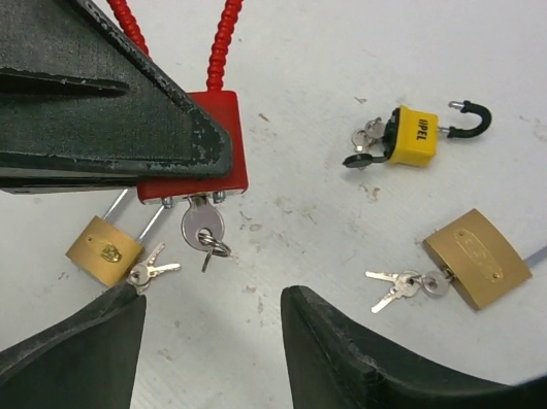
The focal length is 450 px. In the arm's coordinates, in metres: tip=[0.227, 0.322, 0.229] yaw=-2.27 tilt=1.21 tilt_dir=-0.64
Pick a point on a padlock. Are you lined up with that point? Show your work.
Padlock: at (104, 252)
Going straight down, the gripper lands at: (254, 352)
Offset right in the picture ≈ -0.128 m
Offset up in the picture ≈ 0.083 m
Picture right, in the arm's axes = (cos(yaw), sin(yaw)) = (cos(-2.27), sin(-2.27)) = (-0.644, -0.765)
Picture up, in the arm's axes = (-sin(yaw), cos(yaw)) = (0.765, -0.644)
Move = offset right * picture right + offset up * picture up = -0.128 * (-0.644, -0.765) + 0.083 * (0.765, -0.644) = (0.146, 0.044) m
Target = tip + move = (0.227, 0.322) + (0.146, 0.044) = (0.373, 0.366) m
Length of the move = sqrt(0.146^2 + 0.044^2) = 0.152 m
Lined up (within 0.02 m)? 0.152 >= 0.02, so no
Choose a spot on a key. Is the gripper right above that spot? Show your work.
Key: at (406, 286)
Going straight down, the gripper lands at: (254, 352)
Offset right in the picture ≈ 0.123 m
Offset up in the picture ≈ 0.049 m
Picture right, in the arm's axes = (cos(yaw), sin(yaw)) = (cos(-2.27), sin(-2.27)) = (-0.644, -0.765)
Picture up, in the arm's axes = (-sin(yaw), cos(yaw)) = (0.765, -0.644)
Move = offset right * picture right + offset up * picture up = 0.123 * (-0.644, -0.765) + 0.049 * (0.765, -0.644) = (-0.042, -0.126) m
Target = tip + move = (0.227, 0.322) + (-0.042, -0.126) = (0.185, 0.196) m
Length of the move = sqrt((-0.042)^2 + (-0.126)^2) = 0.133 m
Lined up (within 0.02 m)? 0.133 >= 0.02, so no
